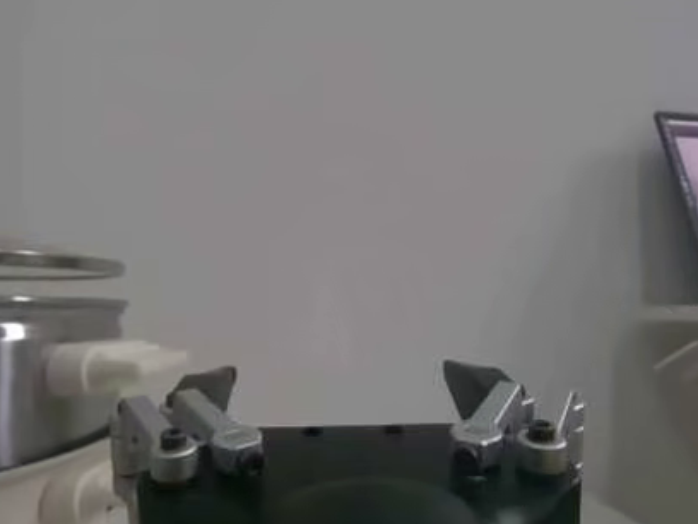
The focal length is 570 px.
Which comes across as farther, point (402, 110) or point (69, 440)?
point (402, 110)

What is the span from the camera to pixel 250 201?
25.92 inches

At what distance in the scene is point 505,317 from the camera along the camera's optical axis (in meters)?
0.697

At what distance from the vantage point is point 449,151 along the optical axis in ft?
2.287

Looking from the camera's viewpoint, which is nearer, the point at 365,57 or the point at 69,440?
the point at 69,440

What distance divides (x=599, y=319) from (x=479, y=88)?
325mm

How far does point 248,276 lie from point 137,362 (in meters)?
0.377

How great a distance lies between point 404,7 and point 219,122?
270mm

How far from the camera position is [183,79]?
0.652 meters

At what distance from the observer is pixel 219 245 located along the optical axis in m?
0.651

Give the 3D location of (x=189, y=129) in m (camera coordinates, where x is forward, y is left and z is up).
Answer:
(0.651, 0.188, 0.155)

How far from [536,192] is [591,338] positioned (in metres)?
0.193

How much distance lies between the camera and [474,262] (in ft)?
2.281

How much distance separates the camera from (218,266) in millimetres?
650

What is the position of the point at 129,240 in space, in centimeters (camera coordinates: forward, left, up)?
(63.6, 25.3, 2.4)

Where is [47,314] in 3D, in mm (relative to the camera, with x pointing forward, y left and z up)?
(257, 141, -24)

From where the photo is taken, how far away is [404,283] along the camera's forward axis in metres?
0.681

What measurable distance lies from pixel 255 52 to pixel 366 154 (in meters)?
0.181

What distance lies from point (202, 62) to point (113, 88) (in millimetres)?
107

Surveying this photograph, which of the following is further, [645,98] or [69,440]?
[645,98]

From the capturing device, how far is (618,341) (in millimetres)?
718
